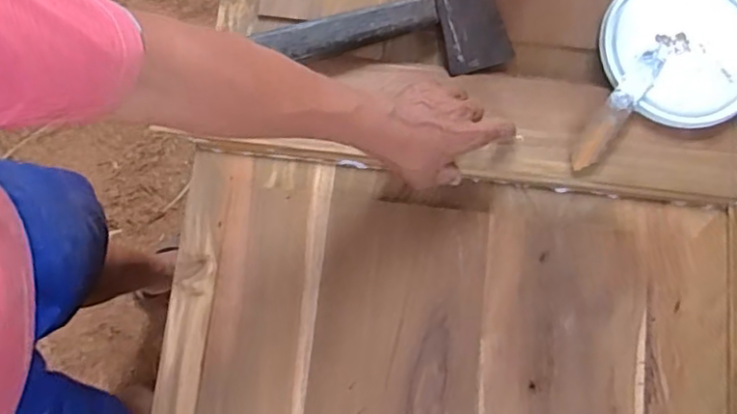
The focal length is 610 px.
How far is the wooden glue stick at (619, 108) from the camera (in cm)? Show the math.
Endpoints: (663, 45), (572, 172)
True span ≈ 16.7 cm
Apparent span = √((663 − 572)² + (172 − 45)²) = 156 px
Distance = focal length × true span / apparent span = 610 × 16.7 / 156 = 65.3 cm
